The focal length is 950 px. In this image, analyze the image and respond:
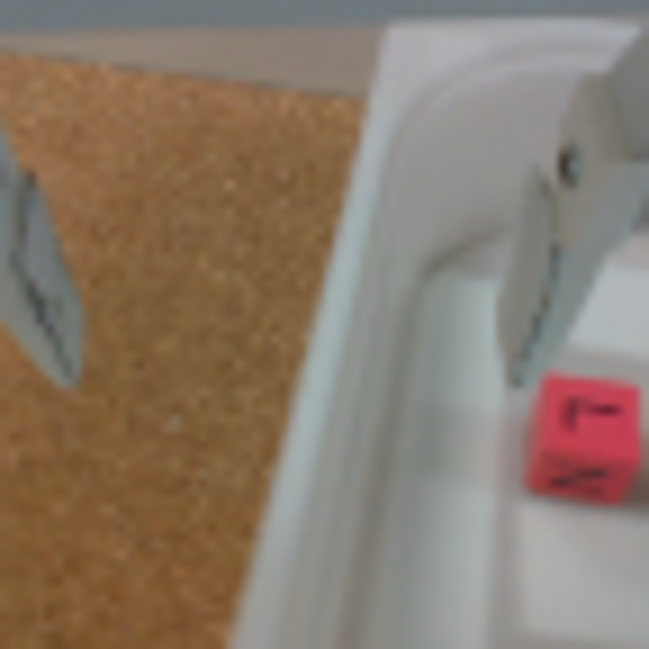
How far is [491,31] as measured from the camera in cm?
37.1

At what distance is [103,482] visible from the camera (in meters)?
0.367

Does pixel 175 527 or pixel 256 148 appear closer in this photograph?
pixel 175 527

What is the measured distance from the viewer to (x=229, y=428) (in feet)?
1.256

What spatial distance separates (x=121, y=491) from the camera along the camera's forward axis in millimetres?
365

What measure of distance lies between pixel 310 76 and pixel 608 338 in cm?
20.7

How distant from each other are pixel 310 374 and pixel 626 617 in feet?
0.510

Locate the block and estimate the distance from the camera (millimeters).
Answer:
(581, 428), 344 millimeters

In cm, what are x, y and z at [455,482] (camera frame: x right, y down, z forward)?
(5.1, 6.2, 37.1)

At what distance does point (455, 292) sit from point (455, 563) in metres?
0.127

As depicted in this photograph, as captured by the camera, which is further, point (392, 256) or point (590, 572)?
point (392, 256)

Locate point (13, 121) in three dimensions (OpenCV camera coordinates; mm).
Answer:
(-157, -103, 483)

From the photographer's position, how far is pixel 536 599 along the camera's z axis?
13.57 inches

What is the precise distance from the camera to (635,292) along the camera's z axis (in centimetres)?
42.8

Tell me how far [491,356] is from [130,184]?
192 millimetres

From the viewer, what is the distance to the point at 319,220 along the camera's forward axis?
45.0 centimetres

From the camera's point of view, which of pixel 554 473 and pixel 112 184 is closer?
pixel 554 473

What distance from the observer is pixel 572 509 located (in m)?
0.366
